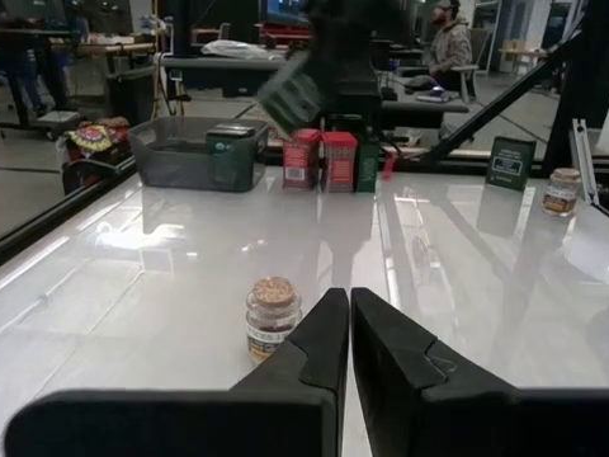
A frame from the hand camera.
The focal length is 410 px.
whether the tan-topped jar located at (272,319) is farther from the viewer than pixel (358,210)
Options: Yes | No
No
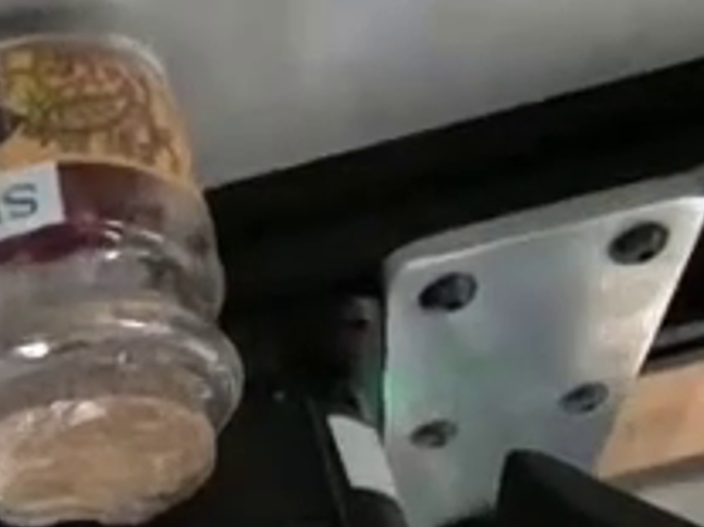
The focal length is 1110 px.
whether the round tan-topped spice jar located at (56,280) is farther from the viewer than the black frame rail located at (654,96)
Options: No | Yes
No
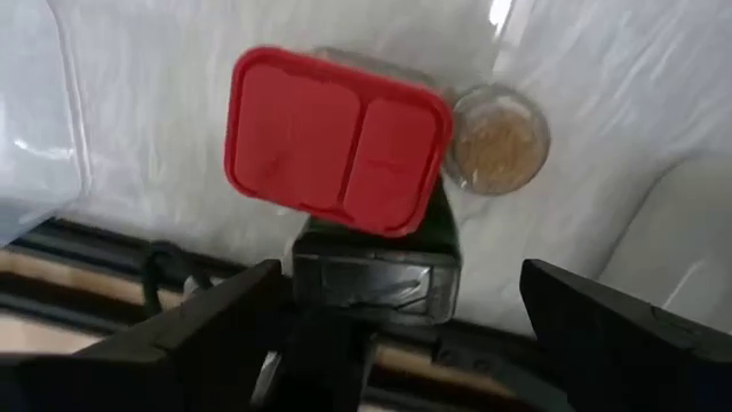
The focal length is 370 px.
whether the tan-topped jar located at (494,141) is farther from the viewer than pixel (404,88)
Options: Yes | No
Yes
